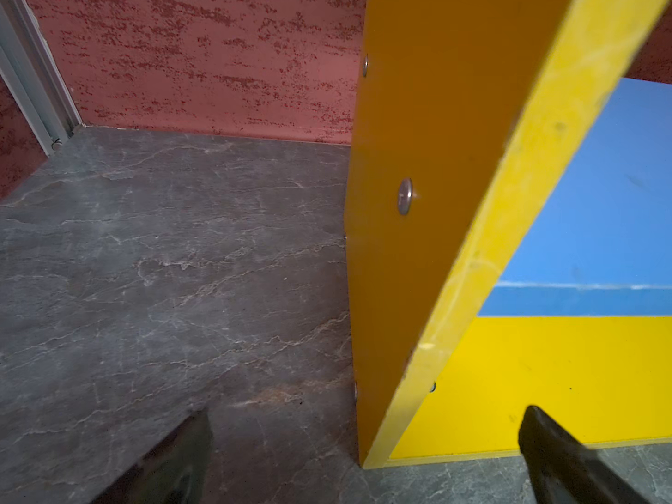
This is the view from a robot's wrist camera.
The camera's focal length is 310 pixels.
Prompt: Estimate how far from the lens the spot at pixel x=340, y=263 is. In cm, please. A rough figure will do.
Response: around 27 cm

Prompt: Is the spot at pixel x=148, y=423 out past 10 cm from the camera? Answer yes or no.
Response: yes

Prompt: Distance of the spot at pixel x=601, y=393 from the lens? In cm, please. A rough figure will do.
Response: around 19 cm

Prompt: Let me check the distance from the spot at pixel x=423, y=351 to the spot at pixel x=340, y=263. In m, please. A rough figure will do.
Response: around 0.18 m

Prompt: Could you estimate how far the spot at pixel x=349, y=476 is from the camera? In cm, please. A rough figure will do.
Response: around 16 cm

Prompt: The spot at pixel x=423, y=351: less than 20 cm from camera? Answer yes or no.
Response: yes

